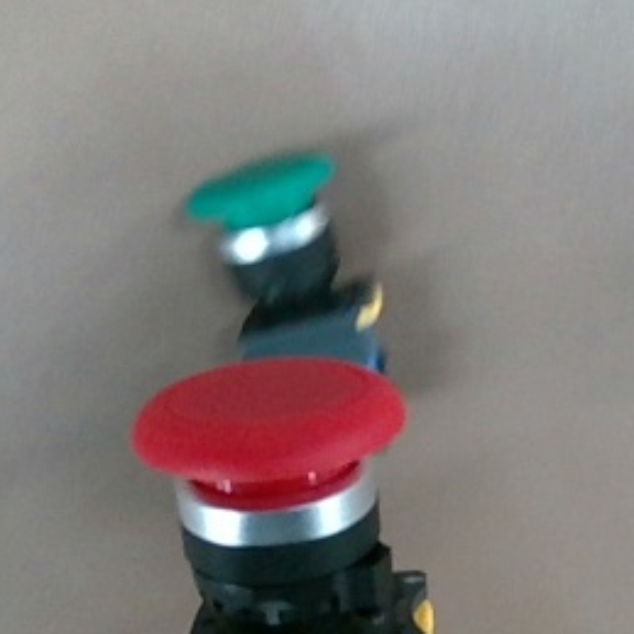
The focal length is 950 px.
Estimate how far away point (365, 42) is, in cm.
24.6
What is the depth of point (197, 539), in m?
0.144
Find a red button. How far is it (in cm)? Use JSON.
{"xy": [258, 422], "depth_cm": 13.9}
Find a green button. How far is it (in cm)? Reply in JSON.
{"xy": [265, 194], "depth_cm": 23.8}
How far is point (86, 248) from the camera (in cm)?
26.8
